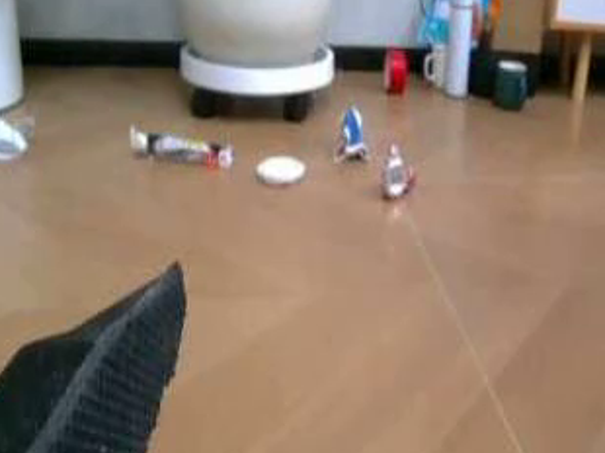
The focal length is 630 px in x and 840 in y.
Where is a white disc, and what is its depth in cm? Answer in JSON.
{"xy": [282, 170], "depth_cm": 120.7}
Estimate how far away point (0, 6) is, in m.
1.416
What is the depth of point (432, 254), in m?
1.012
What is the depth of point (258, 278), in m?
0.917
